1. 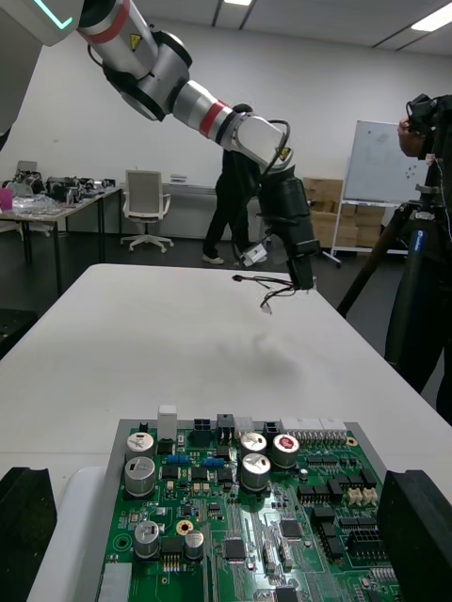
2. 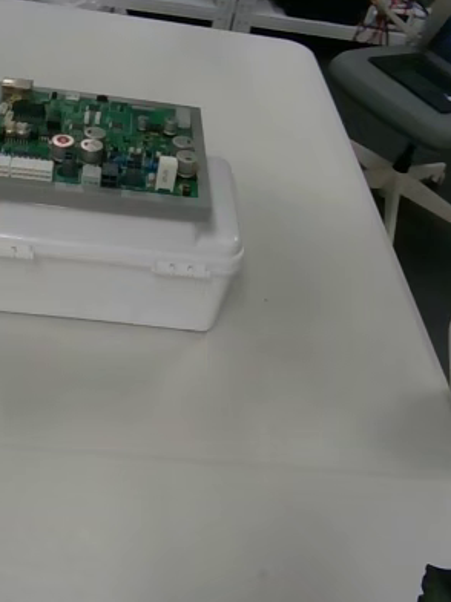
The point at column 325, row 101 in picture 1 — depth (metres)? Depth: 4.74 m.
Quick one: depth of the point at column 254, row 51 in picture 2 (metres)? The point at column 254, row 51 in picture 2 sits about 1.12 m away.
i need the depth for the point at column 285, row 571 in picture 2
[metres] 0.43 m or so.
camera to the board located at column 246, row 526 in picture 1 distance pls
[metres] Maybe 0.21 m.
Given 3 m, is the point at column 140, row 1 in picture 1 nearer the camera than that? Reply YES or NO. NO.
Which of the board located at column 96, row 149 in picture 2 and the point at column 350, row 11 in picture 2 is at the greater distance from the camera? the point at column 350, row 11 in picture 2
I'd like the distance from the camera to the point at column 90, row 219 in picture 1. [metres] Looks like 4.91 m.
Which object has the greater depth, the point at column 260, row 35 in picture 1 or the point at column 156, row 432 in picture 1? The point at column 260, row 35 in picture 1, it's more distant.
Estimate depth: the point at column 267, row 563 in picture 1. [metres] The camera is 0.19 m from the point at column 267, row 563 in picture 1.
